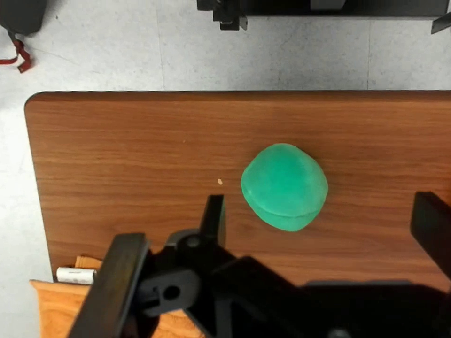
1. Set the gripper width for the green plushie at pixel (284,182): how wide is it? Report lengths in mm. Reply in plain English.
Probably around 63 mm.
